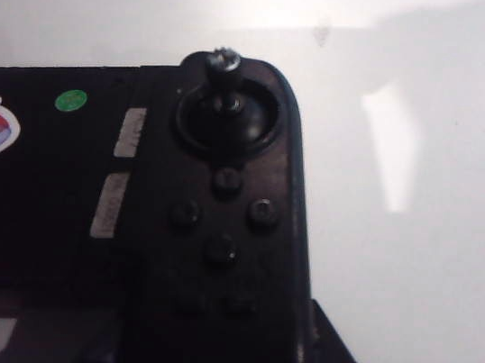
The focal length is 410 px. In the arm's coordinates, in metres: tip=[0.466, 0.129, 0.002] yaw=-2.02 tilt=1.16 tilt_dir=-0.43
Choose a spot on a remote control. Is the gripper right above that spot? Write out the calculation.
Remote control: pixel (138, 189)
Spot straight below the gripper: (222, 305)
Gap right in the picture ≈ -0.019 m
Gap up in the picture ≈ 0.021 m
Picture right, in the arm's axes = (cos(yaw), sin(yaw)) = (cos(-2.02), sin(-2.02)) = (-0.434, -0.901)
Picture up, in the arm's axes = (-sin(yaw), cos(yaw)) = (0.901, -0.434)
Move = gap right * picture right + gap up * picture up = -0.019 * (-0.434, -0.901) + 0.021 * (0.901, -0.434) = (0.027, 0.008) m
Goal = tip + move = (0.466, 0.129) + (0.027, 0.008) = (0.493, 0.137) m
Distance to move = sqrt(0.027^2 + 0.008^2) = 0.028 m
Lined up (within 0.02 m)? 0.028 >= 0.02, so no
